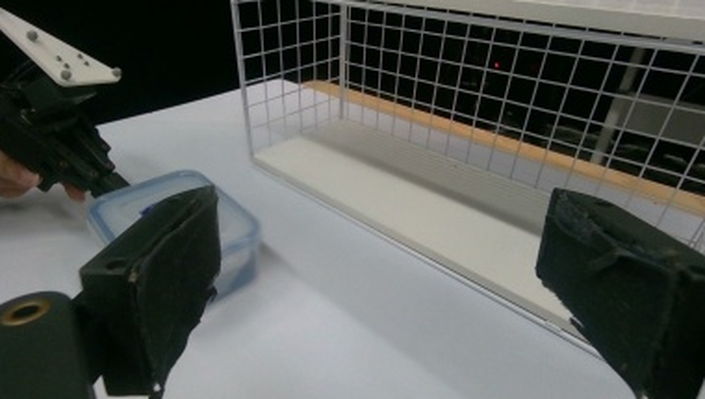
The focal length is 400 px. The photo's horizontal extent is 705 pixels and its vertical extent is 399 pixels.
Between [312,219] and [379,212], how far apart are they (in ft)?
0.208

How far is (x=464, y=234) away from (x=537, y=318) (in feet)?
0.284

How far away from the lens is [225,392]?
0.768 feet

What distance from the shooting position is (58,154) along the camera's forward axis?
30.2cm

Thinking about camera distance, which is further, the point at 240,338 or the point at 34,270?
the point at 34,270

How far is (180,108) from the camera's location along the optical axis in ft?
2.001

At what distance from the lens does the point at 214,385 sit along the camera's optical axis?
0.237 m

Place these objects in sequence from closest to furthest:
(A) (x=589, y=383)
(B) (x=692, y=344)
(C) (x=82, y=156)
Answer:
1. (B) (x=692, y=344)
2. (A) (x=589, y=383)
3. (C) (x=82, y=156)

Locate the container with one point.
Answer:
(225, 223)

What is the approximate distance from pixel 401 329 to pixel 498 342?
0.064 meters

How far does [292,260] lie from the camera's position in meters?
0.332

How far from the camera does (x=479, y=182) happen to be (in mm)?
419

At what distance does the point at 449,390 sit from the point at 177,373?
0.538 feet

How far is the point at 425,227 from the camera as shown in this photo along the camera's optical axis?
1.163ft

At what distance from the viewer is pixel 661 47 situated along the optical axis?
19.1cm

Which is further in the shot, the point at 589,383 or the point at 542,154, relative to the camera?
the point at 542,154

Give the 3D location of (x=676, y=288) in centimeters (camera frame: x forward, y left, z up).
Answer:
(6.3, -4.9, -1.4)

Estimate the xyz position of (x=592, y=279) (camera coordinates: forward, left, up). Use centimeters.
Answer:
(7.9, -4.6, -1.5)
